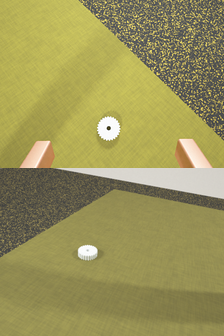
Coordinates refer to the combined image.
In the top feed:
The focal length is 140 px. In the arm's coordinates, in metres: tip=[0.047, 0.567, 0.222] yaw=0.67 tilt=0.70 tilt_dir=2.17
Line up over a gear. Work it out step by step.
Gear: at (110, 132)
Going straight down, the gripper lands at: (108, 131)
Error right in the image ≈ 0.004 m
Error up in the image ≈ -0.003 m
Image right, in the arm's axes = (cos(yaw), sin(yaw)) = (cos(0.67), sin(0.67)) = (0.784, 0.621)
Image up, in the arm's axes = (-sin(yaw), cos(yaw)) = (-0.621, 0.784)
Move = error right · image right + error up · image up = 0.004 · (0.784, 0.621) + (-0.003) · (-0.621, 0.784) = (0.005, 0.000) m
Target = tip + move = (0.047, 0.567) + (0.005, 0.000) = (0.052, 0.567) m
Length of the move = √(0.005² + 0.000²) = 0.005 m
Lined up before moving (within 0.02 m)? 0.005 < 0.02, so yes
